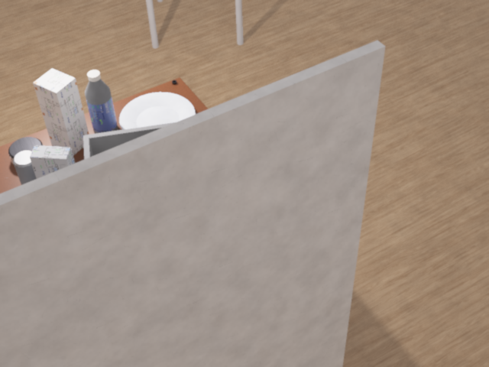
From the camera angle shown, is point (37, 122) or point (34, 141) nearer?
point (34, 141)

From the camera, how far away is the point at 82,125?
181.7 centimetres

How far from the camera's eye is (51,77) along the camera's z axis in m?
1.730

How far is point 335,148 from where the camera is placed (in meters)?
1.258

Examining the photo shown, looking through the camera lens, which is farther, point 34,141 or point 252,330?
point 34,141

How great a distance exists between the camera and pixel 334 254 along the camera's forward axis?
1484 mm

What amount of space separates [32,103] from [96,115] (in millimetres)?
1299

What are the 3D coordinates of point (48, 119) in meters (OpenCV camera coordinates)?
(-0.481, -0.157, 1.789)

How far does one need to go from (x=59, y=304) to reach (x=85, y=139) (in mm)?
647

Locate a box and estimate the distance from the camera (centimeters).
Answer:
(62, 109), 173.0 centimeters

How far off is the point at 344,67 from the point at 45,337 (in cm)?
63.5

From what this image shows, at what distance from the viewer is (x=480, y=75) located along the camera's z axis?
10.042ft

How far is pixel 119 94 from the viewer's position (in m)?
3.041

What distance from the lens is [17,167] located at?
5.347 feet

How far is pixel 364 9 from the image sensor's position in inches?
134.98

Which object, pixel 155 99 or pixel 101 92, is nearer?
pixel 101 92

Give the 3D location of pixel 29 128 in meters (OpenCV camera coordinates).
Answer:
(-0.858, -0.218, 2.906)

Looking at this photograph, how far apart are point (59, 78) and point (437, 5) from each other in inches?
88.65
